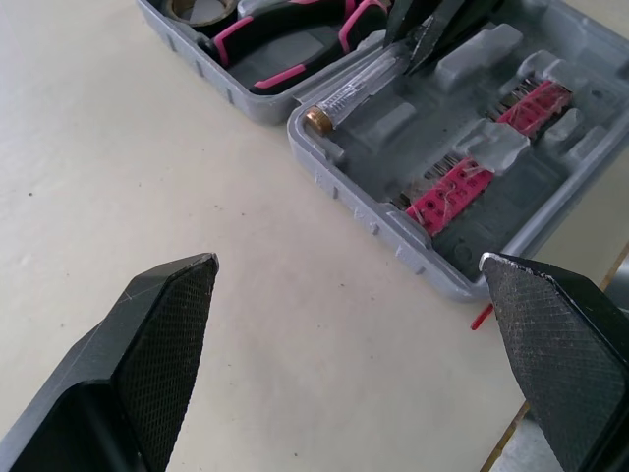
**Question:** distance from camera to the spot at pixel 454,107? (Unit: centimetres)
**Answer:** 20.9 centimetres

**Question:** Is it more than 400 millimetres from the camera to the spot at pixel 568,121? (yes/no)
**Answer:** No

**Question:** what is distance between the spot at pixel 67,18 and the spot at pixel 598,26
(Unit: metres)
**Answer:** 0.311 metres

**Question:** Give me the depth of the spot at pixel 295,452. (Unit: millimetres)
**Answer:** 139 millimetres

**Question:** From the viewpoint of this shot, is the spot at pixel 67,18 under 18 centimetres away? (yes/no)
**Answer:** No

